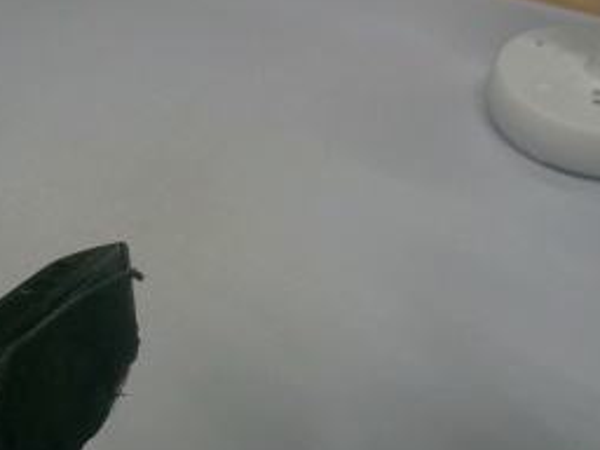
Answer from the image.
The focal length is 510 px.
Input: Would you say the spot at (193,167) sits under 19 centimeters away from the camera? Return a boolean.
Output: False
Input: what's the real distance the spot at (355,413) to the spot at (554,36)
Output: Approx. 24.5 centimeters.
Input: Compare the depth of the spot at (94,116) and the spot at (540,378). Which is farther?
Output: The spot at (94,116).
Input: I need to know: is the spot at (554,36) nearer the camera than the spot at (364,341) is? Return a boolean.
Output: False
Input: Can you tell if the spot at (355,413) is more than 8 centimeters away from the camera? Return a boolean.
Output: True
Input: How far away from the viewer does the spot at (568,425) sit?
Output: Approx. 16.8 centimeters.
